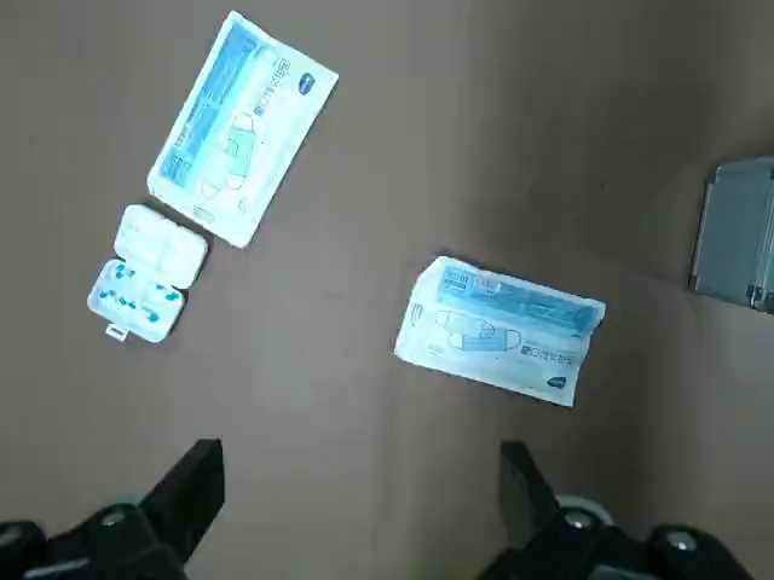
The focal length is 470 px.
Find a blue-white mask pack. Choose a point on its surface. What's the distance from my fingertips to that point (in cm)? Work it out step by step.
Where the fingertips would meet: pixel (364, 448), depth ≈ 15.6 cm
Blue-white mask pack: pixel (501, 329), depth ≈ 59.7 cm
Forward = object depth − fingertip depth = 59.7 − 15.6 = 44.1 cm
Right of the fingertips ≈ 15.1 cm
Down from the fingertips ≈ -0.9 cm
Straight-line distance = √(forward² + right² + down²) = √(44.1² + 15.1² + (-0.9)²) = 46.6 cm
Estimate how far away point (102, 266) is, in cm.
61.5
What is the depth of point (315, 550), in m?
0.676
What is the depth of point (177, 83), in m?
0.575
